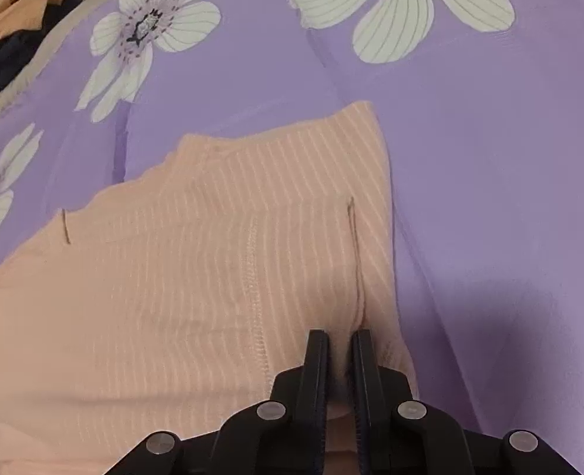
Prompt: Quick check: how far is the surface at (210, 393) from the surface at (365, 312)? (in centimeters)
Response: 6.3

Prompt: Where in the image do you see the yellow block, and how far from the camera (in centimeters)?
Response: Not found.

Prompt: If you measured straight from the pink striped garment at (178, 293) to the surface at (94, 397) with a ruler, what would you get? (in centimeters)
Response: 6.2

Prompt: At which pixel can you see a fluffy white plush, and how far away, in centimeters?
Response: Can't see any fluffy white plush.

